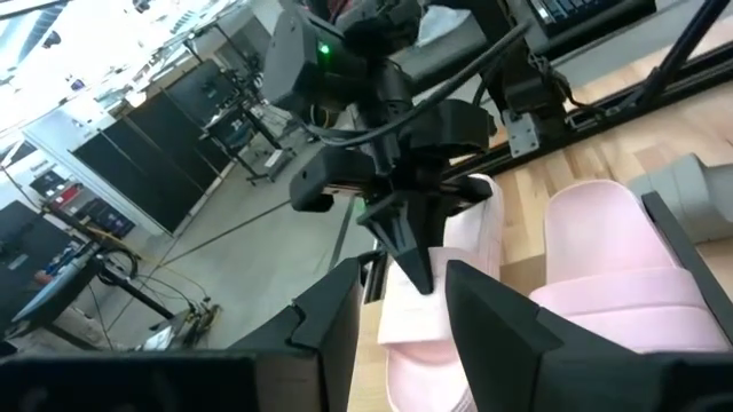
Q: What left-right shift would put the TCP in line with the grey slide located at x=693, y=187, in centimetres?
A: Right 33.6 centimetres
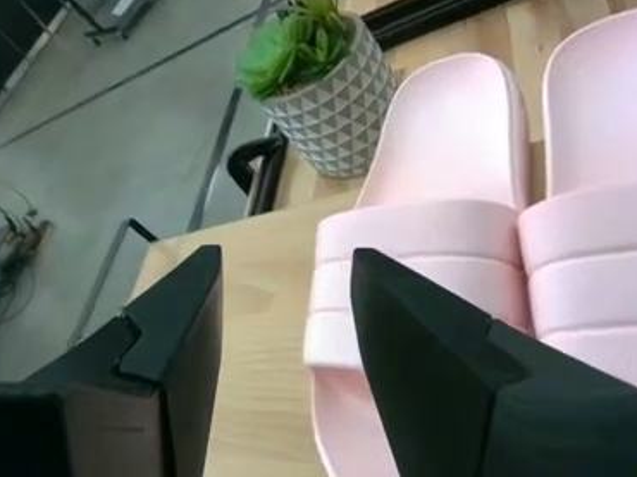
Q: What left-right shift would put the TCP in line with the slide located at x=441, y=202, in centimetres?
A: Right 7.0 centimetres
